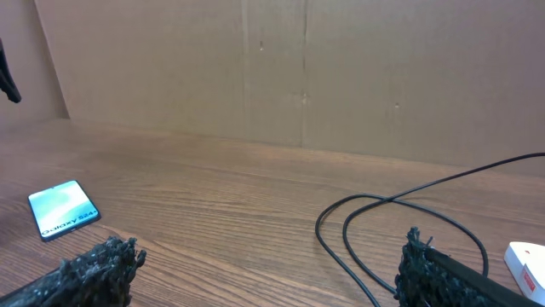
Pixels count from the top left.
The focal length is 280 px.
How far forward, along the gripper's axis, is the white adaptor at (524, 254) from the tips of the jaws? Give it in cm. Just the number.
16.2

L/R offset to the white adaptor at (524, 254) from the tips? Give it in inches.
11.1 right

